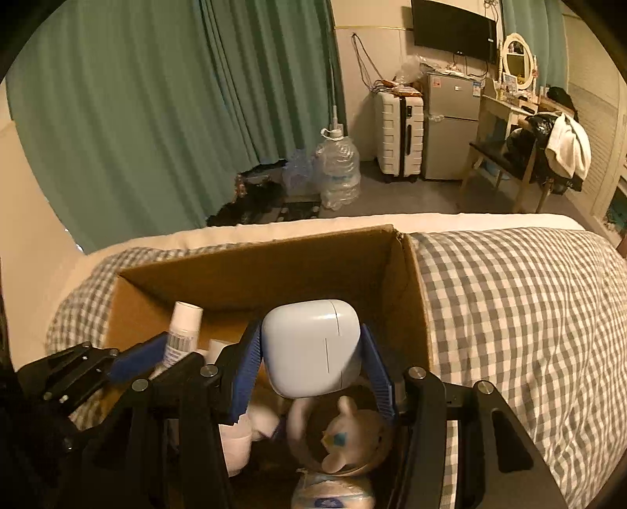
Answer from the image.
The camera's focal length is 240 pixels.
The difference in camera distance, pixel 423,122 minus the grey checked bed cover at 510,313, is 1.04 m.
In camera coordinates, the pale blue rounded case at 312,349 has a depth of 0.11 m.
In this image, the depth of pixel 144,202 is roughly 0.86 m.
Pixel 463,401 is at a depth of 0.06 m.
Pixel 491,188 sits 1.39 m from the camera.
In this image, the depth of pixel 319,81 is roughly 1.39 m.
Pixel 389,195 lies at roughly 1.45 m from the camera.
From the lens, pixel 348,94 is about 1.45 m away.
